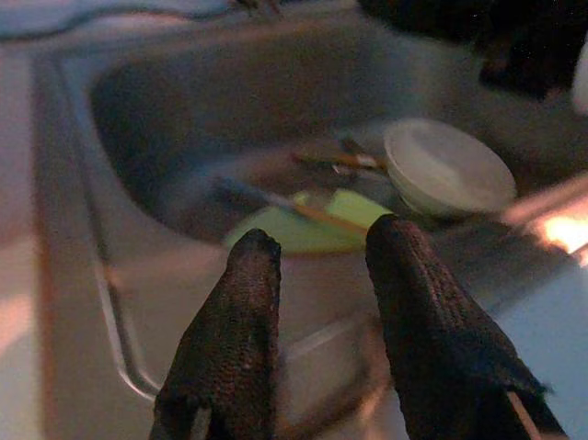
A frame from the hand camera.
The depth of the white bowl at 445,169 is 45.8 cm.
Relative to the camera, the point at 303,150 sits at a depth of 52.6 cm.
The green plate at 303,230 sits 41.6 cm from the camera.
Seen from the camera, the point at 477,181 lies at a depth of 44.3 cm.
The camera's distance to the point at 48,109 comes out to 26.7 cm.
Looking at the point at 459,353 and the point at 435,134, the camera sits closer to the point at 459,353.
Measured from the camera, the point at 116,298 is 13.6 cm away.
